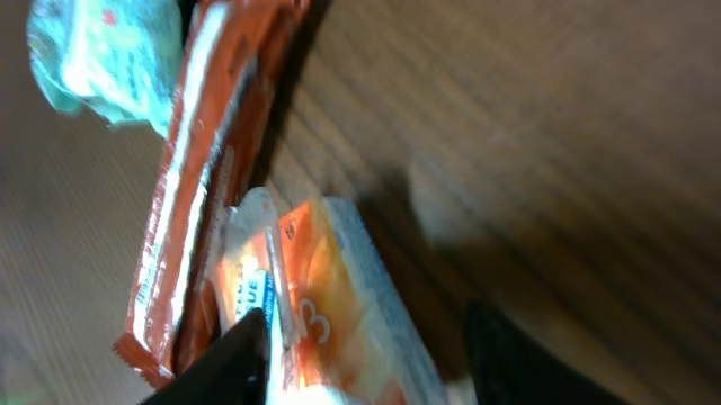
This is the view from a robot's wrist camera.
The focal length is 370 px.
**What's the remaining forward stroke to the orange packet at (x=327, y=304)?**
0.007 m

